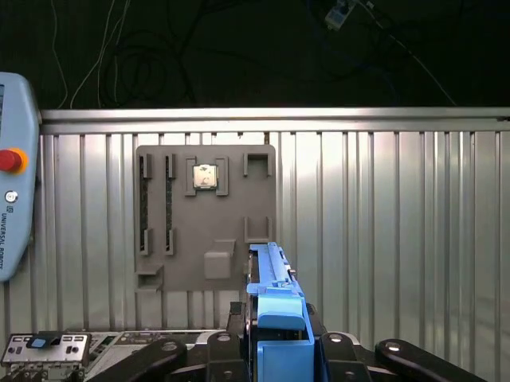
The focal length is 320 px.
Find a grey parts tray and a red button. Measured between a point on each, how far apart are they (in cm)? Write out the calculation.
Grey parts tray: at (205, 198), depth ≈ 46.7 cm
Red button: at (11, 161), depth ≈ 42.1 cm
Difference across the image ≈ 26.1 cm
Depth difference = 46.7 - 42.1 = 4.6 cm
Distance = √(difference across the image² + depth difference²) = √(26.1² + 4.6²) = 26.5 cm
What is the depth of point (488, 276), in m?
0.489
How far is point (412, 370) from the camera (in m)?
0.099
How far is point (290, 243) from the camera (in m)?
0.483
